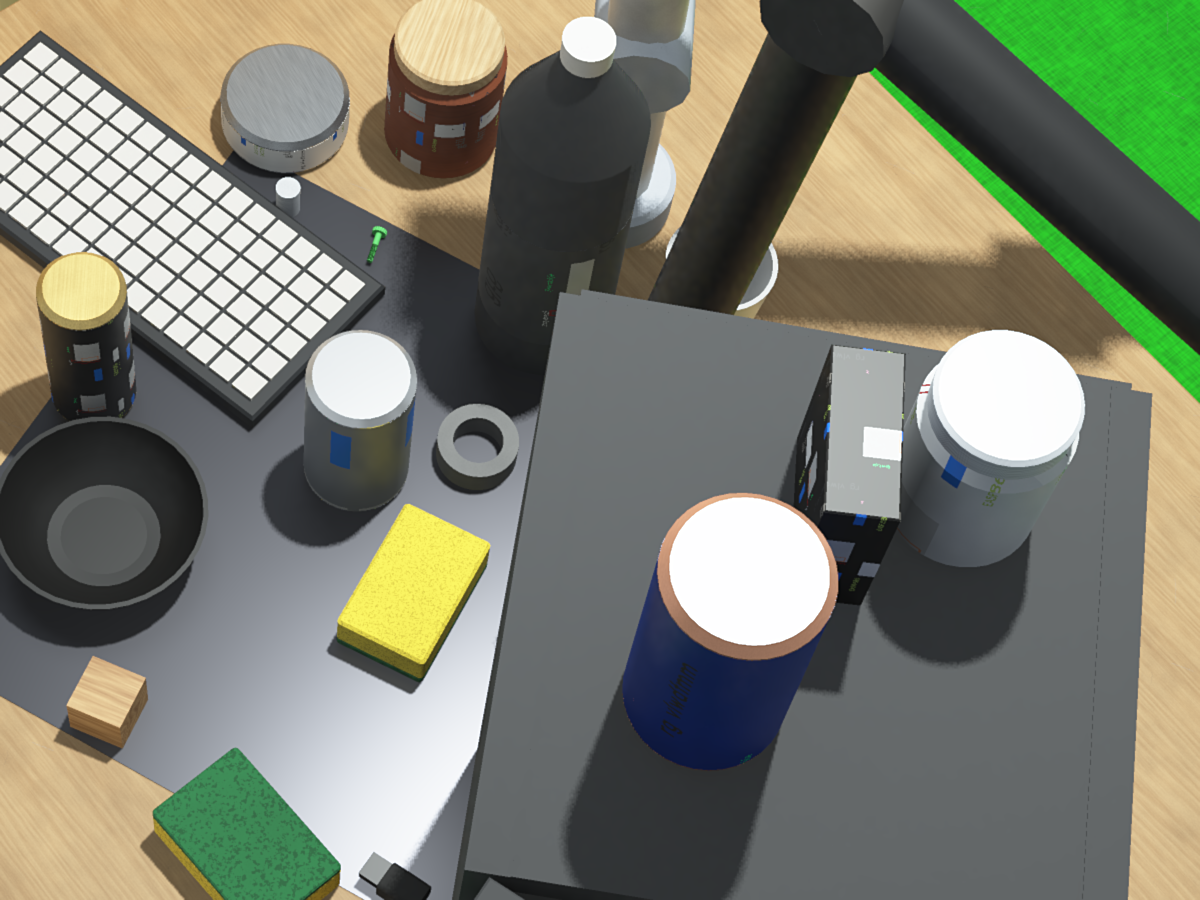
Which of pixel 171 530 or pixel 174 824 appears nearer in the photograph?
pixel 174 824

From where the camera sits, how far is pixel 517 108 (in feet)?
5.181

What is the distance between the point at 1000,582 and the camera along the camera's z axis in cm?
113.8

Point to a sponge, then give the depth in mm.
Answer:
(244, 837), 1591 mm

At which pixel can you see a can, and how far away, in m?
[87, 336], 1.627 m

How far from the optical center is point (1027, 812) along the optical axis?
3.586ft

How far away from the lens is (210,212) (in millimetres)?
1795

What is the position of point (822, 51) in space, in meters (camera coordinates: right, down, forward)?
(0.094, -0.168, 1.165)

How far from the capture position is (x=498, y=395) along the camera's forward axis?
1.775m

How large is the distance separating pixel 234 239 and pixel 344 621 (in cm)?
28.5

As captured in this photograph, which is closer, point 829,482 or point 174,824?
point 829,482

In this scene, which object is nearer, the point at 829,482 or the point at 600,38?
the point at 829,482

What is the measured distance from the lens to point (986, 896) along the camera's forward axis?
3.528ft

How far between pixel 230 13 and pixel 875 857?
99.8 cm

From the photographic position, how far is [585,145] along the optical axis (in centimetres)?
156.6

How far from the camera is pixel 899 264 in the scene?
185.3cm

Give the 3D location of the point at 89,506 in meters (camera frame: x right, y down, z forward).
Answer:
(-0.316, 0.035, 1.706)

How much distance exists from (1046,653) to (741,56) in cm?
87.2

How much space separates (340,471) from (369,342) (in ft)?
0.282
